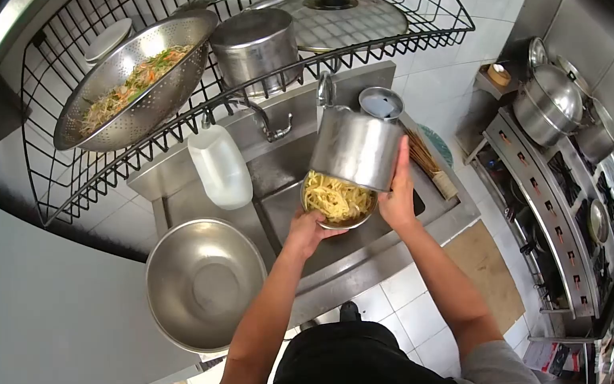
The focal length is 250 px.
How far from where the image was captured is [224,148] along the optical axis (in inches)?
22.24

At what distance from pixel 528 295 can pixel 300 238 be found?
1.77 meters

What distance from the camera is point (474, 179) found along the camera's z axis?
150.7 centimetres

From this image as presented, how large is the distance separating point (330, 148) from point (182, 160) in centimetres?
49.8

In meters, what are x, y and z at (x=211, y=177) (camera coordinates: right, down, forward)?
(-0.231, -0.039, 0.562)

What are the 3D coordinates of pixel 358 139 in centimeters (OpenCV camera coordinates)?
(8.8, -9.1, 40.7)

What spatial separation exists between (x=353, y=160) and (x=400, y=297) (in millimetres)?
1212

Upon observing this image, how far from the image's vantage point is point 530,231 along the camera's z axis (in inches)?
43.21

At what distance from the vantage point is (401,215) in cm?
42.8

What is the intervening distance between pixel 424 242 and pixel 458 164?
1.49 metres

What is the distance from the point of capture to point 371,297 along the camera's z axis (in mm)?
1317

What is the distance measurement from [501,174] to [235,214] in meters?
1.70

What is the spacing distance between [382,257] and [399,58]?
28.15 inches

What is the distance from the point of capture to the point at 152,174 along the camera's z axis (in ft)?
2.46

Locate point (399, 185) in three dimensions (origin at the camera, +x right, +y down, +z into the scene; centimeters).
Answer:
(17.0, -1.3, 42.6)

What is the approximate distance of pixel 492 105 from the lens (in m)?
1.37

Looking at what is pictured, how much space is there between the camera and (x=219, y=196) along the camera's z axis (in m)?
0.60

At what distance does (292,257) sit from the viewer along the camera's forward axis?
0.47m
